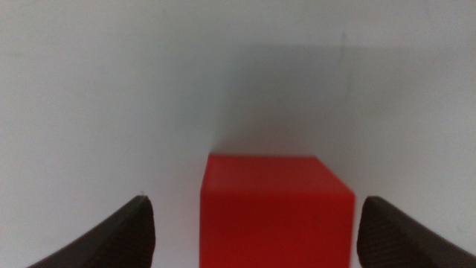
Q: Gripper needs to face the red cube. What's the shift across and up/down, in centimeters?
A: right by 0.6, then up by 1.3
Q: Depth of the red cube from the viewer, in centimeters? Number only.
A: 10.6
